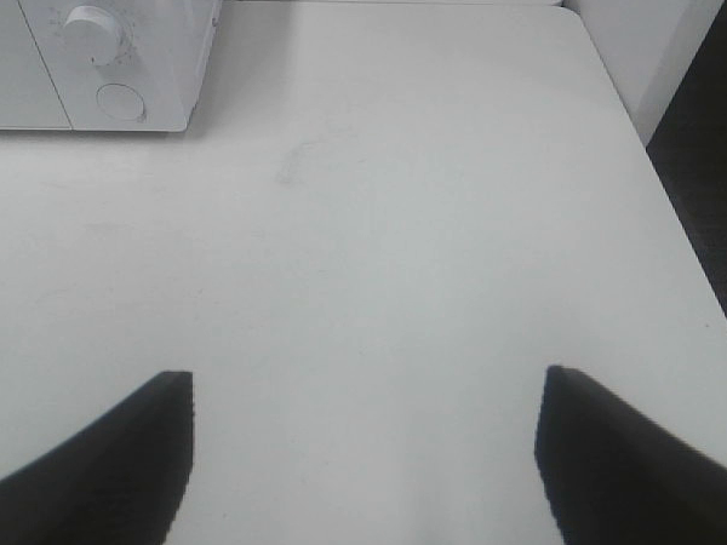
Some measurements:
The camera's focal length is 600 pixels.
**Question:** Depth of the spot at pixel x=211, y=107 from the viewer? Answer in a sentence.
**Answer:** Measured from the camera, the spot at pixel x=211, y=107 is 54.3 cm away.

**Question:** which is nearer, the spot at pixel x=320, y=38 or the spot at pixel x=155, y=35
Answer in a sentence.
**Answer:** Of the spot at pixel x=320, y=38 and the spot at pixel x=155, y=35, the one in front from the camera's view is the spot at pixel x=155, y=35.

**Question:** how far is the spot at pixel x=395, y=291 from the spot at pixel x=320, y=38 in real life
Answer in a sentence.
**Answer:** The actual distance between the spot at pixel x=320, y=38 and the spot at pixel x=395, y=291 is close to 33.3 cm.

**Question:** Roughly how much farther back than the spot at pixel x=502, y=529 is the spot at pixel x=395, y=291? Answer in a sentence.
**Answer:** The spot at pixel x=395, y=291 sits deeper in the scene than the spot at pixel x=502, y=529, by 9.8 cm.

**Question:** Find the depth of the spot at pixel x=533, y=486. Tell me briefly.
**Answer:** The spot at pixel x=533, y=486 sits 33.6 cm from the camera.

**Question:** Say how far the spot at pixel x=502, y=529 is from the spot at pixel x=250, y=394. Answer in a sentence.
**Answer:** The 3D distance between the spot at pixel x=502, y=529 and the spot at pixel x=250, y=394 comes to 15.9 cm.

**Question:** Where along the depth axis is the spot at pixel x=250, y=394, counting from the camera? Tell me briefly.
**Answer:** The spot at pixel x=250, y=394 sits 36.6 cm from the camera.

